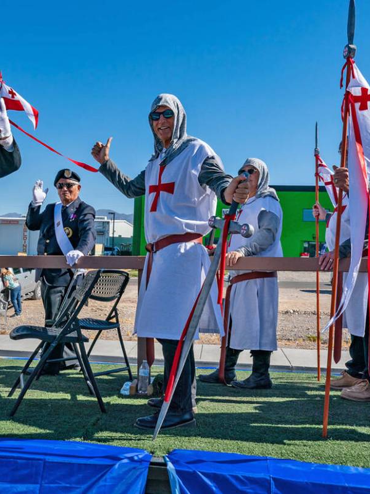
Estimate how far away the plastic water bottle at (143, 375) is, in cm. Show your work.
Endpoints: (144, 360), (142, 395)
Actual size ≈ 27.0 cm
Size in pixels = √((144 − 142)² + (395 − 360)²) = 35 px
Focal length ≈ 490 px
Depth = focal length × actual size ÷ size in pixels = 490 × 27.0 ÷ 35 = 378.0 cm
